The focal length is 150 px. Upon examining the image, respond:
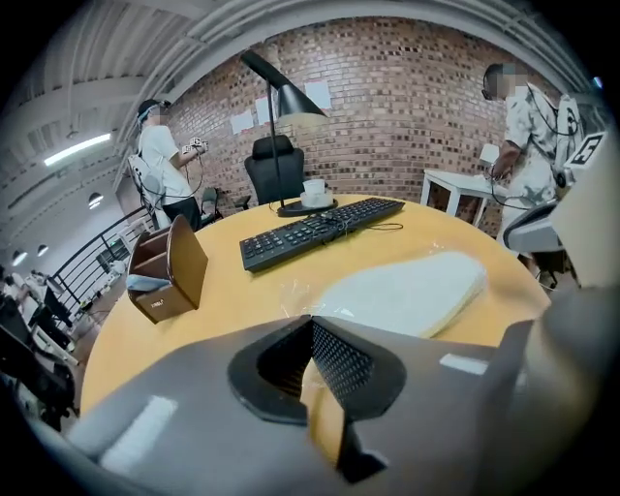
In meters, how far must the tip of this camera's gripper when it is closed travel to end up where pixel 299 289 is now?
0.105

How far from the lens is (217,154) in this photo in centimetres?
159.3

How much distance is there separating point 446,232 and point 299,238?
0.346m

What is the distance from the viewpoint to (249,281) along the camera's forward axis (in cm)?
24.0

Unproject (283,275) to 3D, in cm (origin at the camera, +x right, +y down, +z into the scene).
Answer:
(-4.4, 4.9, 24.1)

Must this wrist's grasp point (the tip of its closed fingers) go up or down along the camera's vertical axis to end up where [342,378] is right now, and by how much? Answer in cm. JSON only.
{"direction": "down", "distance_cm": 2.5}

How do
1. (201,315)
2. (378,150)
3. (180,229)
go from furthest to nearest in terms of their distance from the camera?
1. (378,150)
2. (180,229)
3. (201,315)

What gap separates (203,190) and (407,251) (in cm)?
272.3

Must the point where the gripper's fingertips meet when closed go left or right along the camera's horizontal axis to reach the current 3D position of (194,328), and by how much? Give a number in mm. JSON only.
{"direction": "left", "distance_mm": 178}

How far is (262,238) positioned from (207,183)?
7.731 ft

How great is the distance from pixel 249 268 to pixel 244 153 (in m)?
1.861

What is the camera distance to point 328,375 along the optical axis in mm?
80

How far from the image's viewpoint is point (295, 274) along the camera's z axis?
0.784ft

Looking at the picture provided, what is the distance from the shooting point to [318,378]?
0.409 feet

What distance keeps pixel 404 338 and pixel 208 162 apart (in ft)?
8.304

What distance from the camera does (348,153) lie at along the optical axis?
1.267 m

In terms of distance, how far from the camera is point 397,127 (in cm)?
99.5

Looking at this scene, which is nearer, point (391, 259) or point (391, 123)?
point (391, 259)

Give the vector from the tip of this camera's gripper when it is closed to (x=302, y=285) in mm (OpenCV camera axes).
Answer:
(-18, 6, 107)

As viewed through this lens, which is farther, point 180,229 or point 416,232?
point 416,232

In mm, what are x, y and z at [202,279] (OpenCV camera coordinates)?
(-214, 67, 254)

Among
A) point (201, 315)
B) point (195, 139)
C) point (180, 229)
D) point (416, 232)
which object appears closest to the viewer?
point (201, 315)

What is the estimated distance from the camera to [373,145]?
116.0 centimetres

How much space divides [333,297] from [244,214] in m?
0.530

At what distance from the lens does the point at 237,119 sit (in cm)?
128.4

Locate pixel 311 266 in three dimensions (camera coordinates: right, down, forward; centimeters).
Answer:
(0.3, 3.6, 25.0)

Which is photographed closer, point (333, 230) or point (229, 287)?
point (229, 287)
